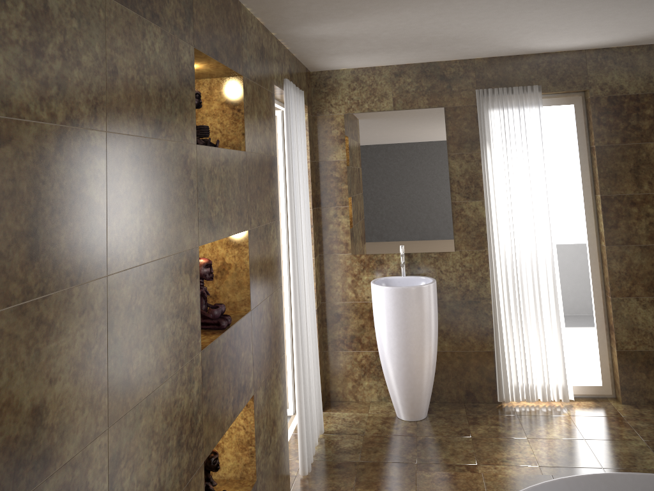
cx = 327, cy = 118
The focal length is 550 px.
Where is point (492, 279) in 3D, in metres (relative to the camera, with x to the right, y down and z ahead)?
(1.19, 1.16, 3.98)

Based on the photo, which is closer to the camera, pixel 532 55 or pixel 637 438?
pixel 637 438

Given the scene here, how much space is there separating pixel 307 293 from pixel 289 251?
591 millimetres

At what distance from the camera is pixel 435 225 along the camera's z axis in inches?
162

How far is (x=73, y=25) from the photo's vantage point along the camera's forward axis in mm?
1293

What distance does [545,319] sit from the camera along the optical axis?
12.8ft

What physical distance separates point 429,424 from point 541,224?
1.56m

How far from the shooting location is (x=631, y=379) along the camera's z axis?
12.5ft

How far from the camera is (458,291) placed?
4051 mm

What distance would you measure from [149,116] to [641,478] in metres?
2.74

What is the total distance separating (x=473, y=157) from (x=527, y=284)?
3.20 feet

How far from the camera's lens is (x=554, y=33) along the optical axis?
11.7 ft

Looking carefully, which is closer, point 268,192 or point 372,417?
point 268,192

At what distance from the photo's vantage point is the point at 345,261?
165 inches

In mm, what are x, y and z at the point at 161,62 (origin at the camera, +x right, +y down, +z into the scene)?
(-524, -177, 1744)

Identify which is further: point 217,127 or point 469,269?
point 469,269

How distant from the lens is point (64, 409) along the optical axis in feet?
3.85

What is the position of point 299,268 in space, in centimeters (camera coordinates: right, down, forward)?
(-17, 90, 329)

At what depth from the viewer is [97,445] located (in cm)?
128

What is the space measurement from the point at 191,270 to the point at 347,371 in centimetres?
270

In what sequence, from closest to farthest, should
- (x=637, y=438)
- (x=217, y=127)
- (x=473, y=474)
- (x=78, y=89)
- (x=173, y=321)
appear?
1. (x=78, y=89)
2. (x=173, y=321)
3. (x=217, y=127)
4. (x=473, y=474)
5. (x=637, y=438)

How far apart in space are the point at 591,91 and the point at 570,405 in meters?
2.22

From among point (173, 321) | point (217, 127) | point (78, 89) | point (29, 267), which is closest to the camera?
point (29, 267)
